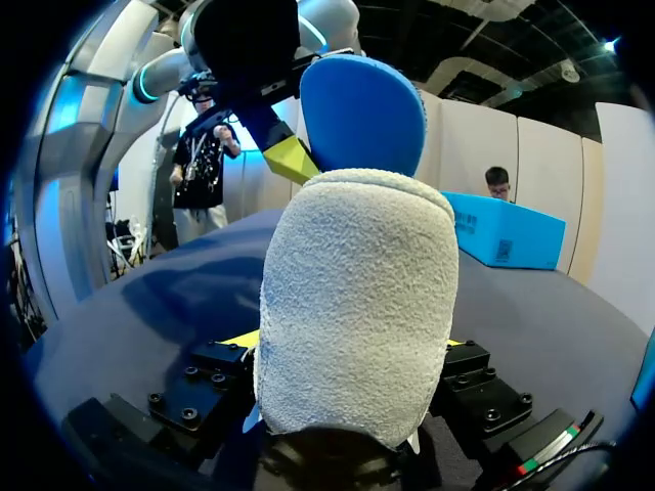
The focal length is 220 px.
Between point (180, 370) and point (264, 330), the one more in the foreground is point (264, 330).
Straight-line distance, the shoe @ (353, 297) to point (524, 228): 20 inches.
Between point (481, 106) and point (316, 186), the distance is 89 inches.
